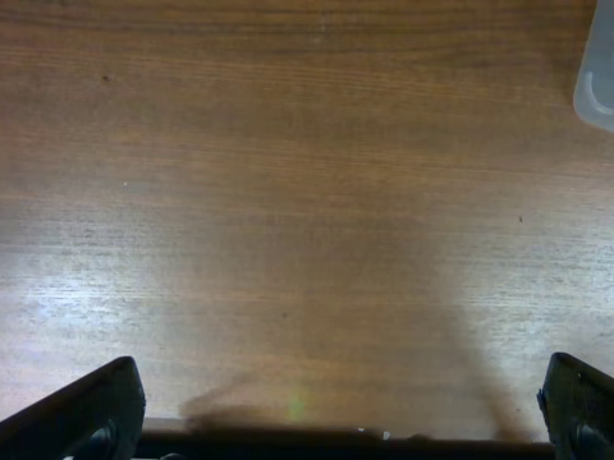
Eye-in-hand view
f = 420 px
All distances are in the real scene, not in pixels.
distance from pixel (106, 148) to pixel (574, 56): 11.6 inches
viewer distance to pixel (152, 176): 11.2 inches
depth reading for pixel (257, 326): 12.7 inches
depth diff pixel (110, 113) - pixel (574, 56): 1.6 inches
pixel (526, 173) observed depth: 10.2 inches
